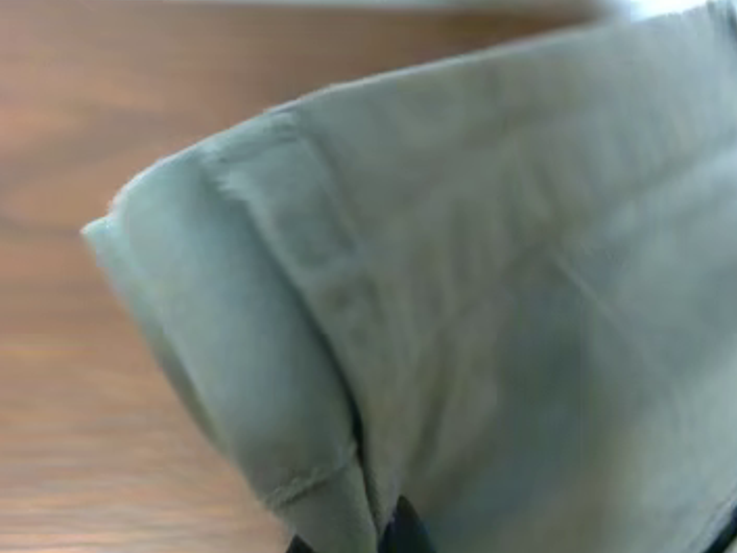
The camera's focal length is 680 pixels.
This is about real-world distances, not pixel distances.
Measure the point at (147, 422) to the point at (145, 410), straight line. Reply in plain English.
0.005m or so.

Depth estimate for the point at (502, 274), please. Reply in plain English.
Its depth is about 0.274m.

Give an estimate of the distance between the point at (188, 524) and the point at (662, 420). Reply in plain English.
About 0.198m.

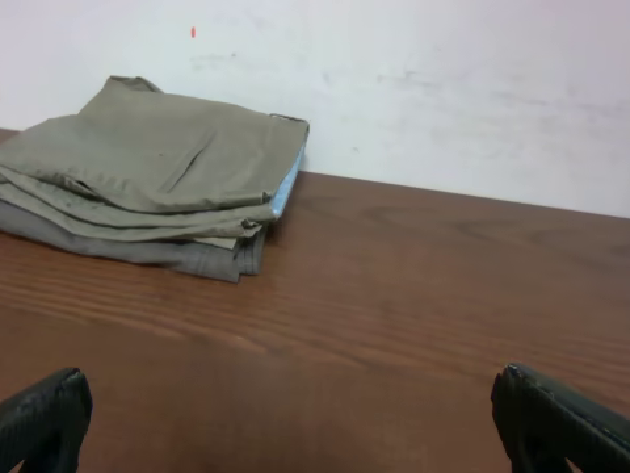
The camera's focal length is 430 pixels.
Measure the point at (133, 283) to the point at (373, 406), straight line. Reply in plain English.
0.222m or so.

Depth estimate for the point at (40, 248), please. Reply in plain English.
Its depth is about 0.382m.

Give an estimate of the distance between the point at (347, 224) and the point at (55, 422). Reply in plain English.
About 0.426m.

